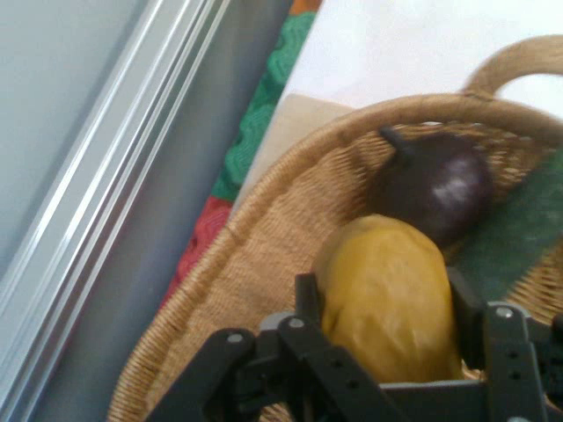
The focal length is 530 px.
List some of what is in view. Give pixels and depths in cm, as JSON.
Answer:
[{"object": "basket", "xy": [264, 255], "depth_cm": 36.7}, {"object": "fruit", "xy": [387, 298], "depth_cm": 15.7}, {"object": "cucumber", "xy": [510, 238], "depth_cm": 29.8}]

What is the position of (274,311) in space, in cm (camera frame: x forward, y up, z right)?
(37.5, -7.2, -0.6)

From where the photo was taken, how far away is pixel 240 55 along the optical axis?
0.70m

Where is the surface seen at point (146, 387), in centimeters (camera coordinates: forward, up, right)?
(32.7, -10.8, -8.3)

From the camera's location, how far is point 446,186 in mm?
310

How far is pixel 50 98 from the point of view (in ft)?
1.64

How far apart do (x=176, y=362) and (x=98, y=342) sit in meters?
0.33

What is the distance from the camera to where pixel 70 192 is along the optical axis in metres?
0.52

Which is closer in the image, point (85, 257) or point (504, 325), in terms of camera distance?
point (504, 325)

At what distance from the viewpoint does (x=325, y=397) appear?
0.345 ft

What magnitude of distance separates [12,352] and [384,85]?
39.3 cm

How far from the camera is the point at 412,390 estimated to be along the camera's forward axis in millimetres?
111

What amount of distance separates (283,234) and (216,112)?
0.37 meters

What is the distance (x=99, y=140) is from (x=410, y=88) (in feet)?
1.00

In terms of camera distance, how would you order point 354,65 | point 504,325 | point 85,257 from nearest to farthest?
point 504,325 < point 354,65 < point 85,257

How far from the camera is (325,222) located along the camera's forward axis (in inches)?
15.23

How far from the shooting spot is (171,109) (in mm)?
569

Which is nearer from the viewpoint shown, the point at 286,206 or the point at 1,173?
the point at 286,206
